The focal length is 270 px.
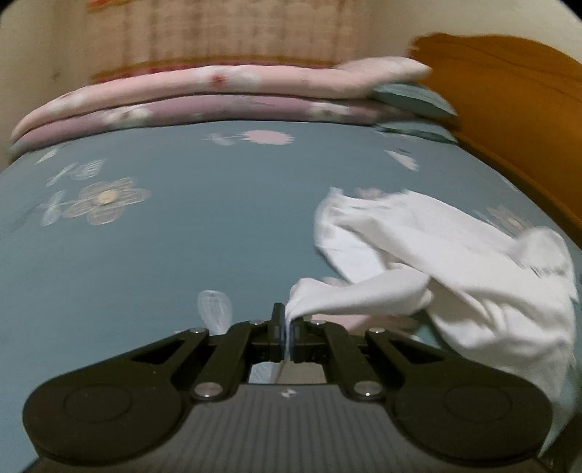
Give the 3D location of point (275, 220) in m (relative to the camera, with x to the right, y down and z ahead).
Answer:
(-0.019, -0.039, 0.417)

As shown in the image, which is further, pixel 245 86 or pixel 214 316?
pixel 245 86

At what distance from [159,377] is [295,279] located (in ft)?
0.880

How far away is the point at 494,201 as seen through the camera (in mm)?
598

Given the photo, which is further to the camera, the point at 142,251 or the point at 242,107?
the point at 242,107

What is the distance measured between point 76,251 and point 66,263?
0.027 metres

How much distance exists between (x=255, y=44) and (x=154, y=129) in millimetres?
1629

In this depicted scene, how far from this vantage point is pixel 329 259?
1.155 ft

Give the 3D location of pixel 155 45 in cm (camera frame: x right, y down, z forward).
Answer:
(-109.7, -166.8, 159.6)

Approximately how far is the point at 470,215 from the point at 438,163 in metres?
0.316

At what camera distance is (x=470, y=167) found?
2.579 feet

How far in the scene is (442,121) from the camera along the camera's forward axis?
1022mm

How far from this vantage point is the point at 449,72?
1.005 m

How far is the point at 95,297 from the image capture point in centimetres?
26.6

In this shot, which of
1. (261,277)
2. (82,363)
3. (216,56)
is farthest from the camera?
(216,56)

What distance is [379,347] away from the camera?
8.2 centimetres

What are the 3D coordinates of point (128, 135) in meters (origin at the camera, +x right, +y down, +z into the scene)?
(-0.522, -0.361, 0.727)

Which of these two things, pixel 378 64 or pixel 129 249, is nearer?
pixel 129 249

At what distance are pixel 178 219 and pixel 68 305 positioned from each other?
8.37 inches

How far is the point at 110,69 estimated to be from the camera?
1.621 m

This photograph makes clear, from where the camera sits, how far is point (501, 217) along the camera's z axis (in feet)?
1.741

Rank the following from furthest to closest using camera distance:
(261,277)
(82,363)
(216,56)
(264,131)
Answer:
(216,56) > (264,131) > (261,277) > (82,363)

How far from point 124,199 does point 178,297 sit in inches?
10.58
